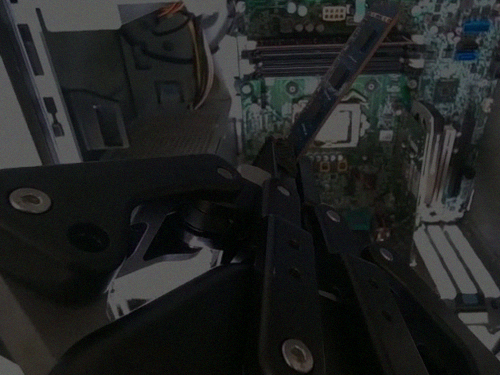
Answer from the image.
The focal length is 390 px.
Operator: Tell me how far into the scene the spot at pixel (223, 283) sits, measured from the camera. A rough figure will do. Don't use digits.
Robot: three inches
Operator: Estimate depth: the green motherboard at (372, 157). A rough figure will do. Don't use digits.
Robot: sixteen inches
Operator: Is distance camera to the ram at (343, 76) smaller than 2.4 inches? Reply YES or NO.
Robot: NO
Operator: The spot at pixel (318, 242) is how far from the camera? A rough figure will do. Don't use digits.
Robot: four inches
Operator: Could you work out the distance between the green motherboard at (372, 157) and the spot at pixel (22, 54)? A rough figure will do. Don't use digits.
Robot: twelve inches
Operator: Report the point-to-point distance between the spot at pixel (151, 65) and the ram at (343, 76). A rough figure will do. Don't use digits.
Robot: eleven inches
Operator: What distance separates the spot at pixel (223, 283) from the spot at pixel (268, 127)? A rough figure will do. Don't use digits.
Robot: thirteen inches
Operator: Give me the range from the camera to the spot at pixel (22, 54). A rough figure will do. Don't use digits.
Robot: eight inches
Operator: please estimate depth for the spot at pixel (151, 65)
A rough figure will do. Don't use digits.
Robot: fifteen inches
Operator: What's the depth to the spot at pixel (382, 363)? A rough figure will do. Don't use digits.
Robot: three inches
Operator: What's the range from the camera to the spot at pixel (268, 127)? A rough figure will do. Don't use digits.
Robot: fifteen inches
